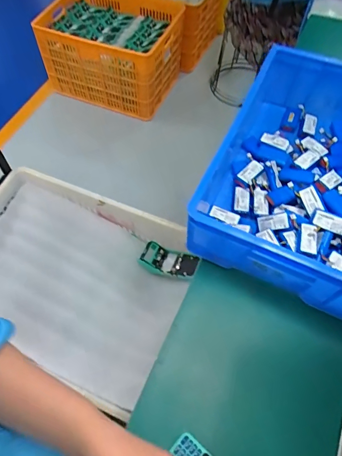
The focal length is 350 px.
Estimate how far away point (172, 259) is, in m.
0.995
